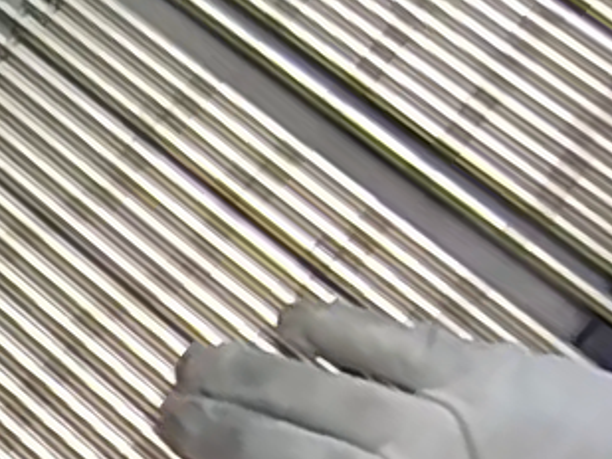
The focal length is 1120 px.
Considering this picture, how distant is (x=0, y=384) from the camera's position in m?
0.311

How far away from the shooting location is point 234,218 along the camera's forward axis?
337mm

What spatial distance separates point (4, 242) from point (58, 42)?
7.1cm

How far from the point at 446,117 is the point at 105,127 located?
108 mm

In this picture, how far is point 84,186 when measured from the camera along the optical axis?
0.335 m

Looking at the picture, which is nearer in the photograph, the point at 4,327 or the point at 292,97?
the point at 4,327

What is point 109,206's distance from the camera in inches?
13.15

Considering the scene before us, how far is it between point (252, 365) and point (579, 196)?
0.119 metres

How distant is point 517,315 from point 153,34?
0.144 metres

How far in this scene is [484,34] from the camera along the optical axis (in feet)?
1.223

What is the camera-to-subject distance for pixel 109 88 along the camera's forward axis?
0.350 metres

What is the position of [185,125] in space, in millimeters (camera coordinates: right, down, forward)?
(-38, -33, 348)

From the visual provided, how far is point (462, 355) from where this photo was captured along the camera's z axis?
308 mm

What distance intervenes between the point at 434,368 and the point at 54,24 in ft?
0.535

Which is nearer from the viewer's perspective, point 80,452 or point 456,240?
point 80,452

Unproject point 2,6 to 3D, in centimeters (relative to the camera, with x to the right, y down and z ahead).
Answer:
(-9.9, -7.3, 35.7)

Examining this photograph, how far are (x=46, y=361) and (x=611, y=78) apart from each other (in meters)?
0.201

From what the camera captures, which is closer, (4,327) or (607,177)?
(4,327)

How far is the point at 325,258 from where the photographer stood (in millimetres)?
337

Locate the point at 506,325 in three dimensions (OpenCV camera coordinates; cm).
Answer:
(5.8, 2.8, 33.7)

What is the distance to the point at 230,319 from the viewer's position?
0.326 m
